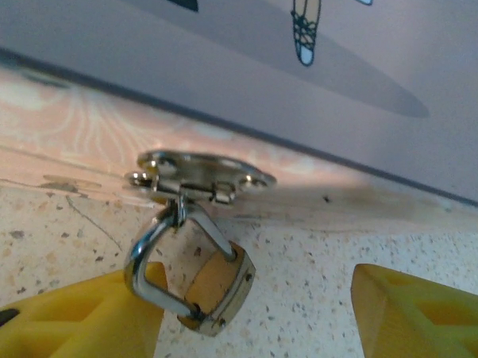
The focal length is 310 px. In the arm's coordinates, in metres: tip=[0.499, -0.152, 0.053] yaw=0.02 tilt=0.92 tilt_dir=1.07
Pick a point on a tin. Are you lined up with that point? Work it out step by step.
Tin: pixel (357, 56)
Where the gripper would land if lowered straight down: (241, 278)
Error right in the image ≈ -0.007 m (as if seen from straight overhead; perspective puts the point's pixel right of the landing spot)
Error up in the image ≈ 0.046 m
Image right, in the arm's axes = (cos(yaw), sin(yaw)) = (cos(0.02), sin(0.02)) = (1.000, 0.020)
Image up, in the arm's axes = (-sin(yaw), cos(yaw)) = (-0.020, 1.000)
Move = error right * image right + error up * image up = -0.007 * (1.000, 0.020) + 0.046 * (-0.020, 1.000) = (-0.008, 0.046) m
Target = tip + move = (0.499, -0.152) + (-0.008, 0.046) = (0.491, -0.106) m
Length of the move = sqrt((-0.008)^2 + 0.046^2) = 0.047 m
Lined up (within 0.02 m)? 0.047 >= 0.02, so no
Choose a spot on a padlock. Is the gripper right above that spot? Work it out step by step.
Padlock: pixel (208, 282)
Where the gripper would land if lowered straight down: (241, 278)
Error right in the image ≈ -0.009 m
Error up in the image ≈ -0.002 m
Image right, in the arm's axes = (cos(yaw), sin(yaw)) = (cos(0.02), sin(0.02)) = (1.000, 0.020)
Image up, in the arm's axes = (-sin(yaw), cos(yaw)) = (-0.020, 1.000)
Move = error right * image right + error up * image up = -0.009 * (1.000, 0.020) + (-0.002) * (-0.020, 1.000) = (-0.009, -0.002) m
Target = tip + move = (0.499, -0.152) + (-0.009, -0.002) = (0.490, -0.154) m
Length of the move = sqrt((-0.009)^2 + (-0.002)^2) = 0.009 m
Lined up (within 0.02 m)? 0.009 < 0.02, so yes
